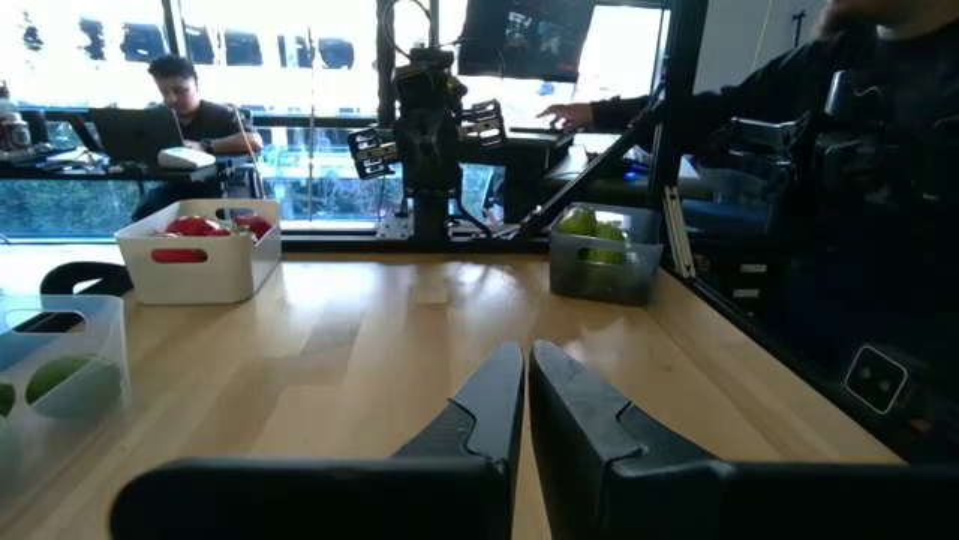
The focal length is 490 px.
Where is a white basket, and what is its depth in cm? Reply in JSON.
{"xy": [221, 279], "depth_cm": 55.6}
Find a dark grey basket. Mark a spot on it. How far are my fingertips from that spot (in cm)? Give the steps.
Where the fingertips would meet: pixel (528, 359), depth ≈ 11.0 cm
Dark grey basket: pixel (618, 284), depth ≈ 59.7 cm
Ahead = object depth - fingertip depth = 59.7 - 11.0 = 48.7 cm
Right of the fingertips ≈ 15.5 cm
Down from the fingertips ≈ -0.7 cm
Straight-line distance = √(ahead² + right² + down²) = √(48.7² + 15.5² + (-0.7)²) = 51.1 cm
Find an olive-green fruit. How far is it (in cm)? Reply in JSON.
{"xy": [84, 396], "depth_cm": 32.7}
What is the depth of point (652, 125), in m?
0.74
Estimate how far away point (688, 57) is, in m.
0.69
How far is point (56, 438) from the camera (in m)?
0.31
